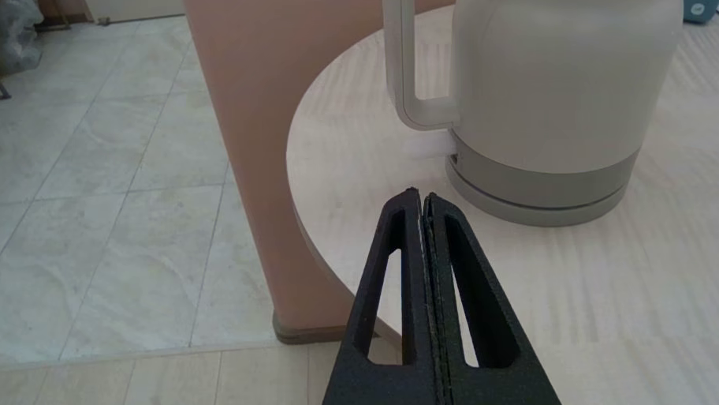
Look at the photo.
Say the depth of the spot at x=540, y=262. About 353 mm
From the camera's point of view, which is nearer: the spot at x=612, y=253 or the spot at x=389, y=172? The spot at x=612, y=253
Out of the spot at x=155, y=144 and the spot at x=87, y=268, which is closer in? The spot at x=87, y=268
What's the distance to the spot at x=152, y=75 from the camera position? About 2228 mm
